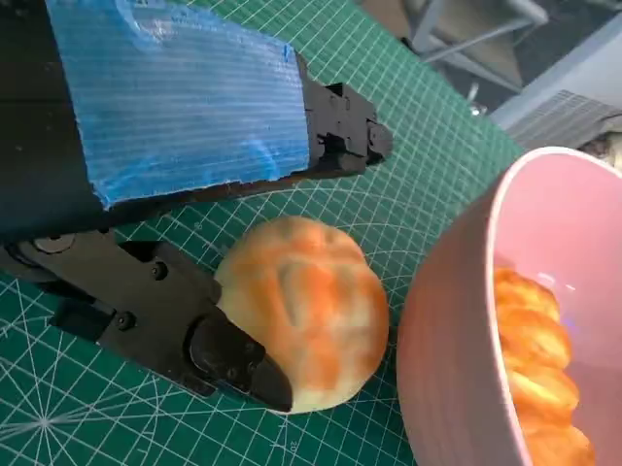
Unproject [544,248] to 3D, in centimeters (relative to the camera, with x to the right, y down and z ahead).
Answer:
(13.1, 0.7, 21.1)

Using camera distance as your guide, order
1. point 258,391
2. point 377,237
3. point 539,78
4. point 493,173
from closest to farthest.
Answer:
1. point 258,391
2. point 377,237
3. point 493,173
4. point 539,78

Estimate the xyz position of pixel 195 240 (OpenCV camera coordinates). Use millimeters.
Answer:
(-52, 2, 174)

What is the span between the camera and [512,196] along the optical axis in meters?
0.18

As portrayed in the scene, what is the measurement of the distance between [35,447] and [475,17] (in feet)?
4.33

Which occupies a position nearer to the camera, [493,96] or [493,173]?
[493,173]

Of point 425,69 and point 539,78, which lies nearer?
point 425,69

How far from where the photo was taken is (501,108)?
1.31m

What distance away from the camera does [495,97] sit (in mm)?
1281

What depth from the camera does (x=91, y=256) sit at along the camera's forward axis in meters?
0.07

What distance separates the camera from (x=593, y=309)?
0.22m

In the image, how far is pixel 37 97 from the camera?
0.158 feet

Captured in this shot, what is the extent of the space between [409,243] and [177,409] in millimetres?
159

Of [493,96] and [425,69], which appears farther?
[493,96]

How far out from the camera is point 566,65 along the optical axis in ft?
3.77

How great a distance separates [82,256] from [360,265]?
0.11 m

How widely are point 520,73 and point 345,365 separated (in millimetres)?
1421

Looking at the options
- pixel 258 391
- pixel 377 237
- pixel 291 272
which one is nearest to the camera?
pixel 258 391

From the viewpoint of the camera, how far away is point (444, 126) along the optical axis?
310 mm

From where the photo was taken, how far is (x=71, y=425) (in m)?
0.13

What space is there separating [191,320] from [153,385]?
75mm

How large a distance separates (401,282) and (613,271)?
115mm

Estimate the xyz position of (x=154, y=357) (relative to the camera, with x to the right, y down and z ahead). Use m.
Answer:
(-0.033, 0.026, 0.079)
